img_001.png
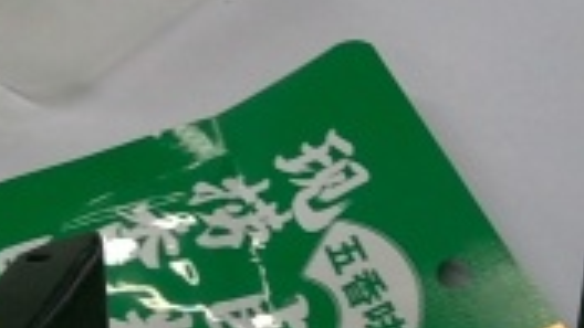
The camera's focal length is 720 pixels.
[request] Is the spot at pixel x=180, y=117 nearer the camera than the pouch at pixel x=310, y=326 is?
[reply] no
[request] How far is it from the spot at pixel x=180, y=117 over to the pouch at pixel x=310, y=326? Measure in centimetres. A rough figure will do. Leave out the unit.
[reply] 10
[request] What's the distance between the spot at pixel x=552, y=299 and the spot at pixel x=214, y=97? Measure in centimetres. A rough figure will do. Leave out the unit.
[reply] 12
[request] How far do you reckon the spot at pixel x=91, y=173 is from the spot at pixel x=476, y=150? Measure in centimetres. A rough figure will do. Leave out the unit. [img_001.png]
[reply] 11
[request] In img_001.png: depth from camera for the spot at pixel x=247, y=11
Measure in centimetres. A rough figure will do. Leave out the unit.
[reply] 27
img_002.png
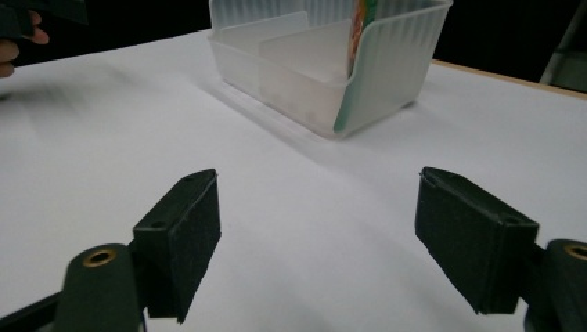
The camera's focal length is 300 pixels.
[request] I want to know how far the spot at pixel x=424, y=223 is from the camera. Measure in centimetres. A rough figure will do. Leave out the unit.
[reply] 10
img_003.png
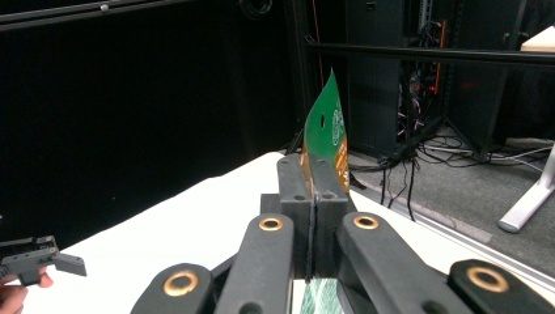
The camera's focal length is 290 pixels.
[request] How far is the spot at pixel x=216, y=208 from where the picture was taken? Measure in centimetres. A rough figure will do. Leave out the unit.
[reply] 52
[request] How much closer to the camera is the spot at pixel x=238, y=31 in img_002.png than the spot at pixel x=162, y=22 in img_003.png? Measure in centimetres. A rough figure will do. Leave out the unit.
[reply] 69
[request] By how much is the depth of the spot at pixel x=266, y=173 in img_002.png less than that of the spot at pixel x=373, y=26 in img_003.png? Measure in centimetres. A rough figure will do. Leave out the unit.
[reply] 120
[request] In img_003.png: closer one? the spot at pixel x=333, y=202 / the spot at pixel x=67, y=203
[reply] spot at pixel x=333, y=202
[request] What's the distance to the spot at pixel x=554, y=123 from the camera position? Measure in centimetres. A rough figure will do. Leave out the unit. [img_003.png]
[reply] 159
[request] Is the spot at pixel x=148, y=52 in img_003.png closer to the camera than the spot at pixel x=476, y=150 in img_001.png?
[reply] no
